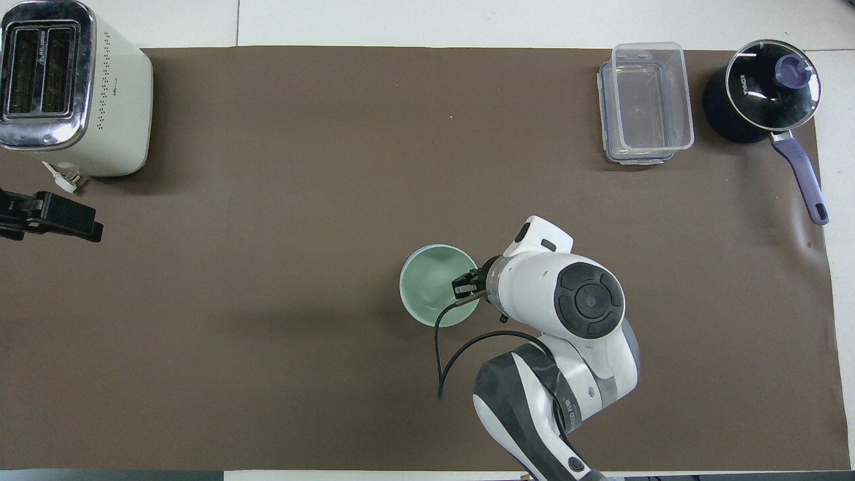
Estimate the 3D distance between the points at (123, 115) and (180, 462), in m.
0.615
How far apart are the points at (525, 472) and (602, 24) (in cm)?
86.4
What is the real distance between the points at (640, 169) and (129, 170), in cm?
95.7
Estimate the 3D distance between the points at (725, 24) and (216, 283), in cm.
110.9
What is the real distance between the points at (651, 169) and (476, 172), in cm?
33.5
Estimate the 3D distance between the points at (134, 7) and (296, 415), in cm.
86.4
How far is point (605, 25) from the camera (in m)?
0.908
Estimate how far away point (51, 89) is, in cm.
73.7
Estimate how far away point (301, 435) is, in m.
0.816
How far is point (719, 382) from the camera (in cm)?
83.0
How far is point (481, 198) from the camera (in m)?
0.869
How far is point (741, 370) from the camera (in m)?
0.835
